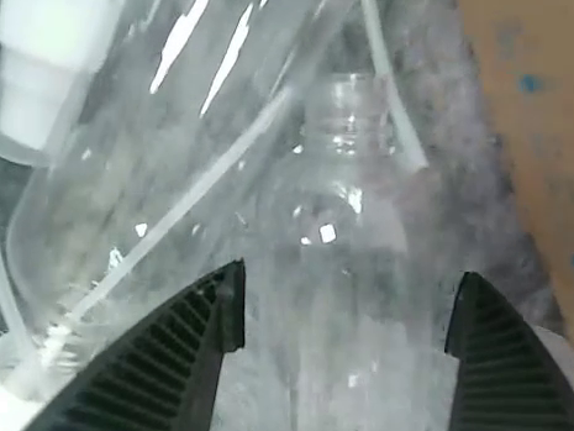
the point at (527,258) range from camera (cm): 15.5
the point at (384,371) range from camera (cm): 16.2
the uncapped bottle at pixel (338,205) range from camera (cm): 14.8
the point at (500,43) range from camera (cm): 11.9
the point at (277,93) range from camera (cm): 13.9
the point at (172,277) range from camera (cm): 15.1
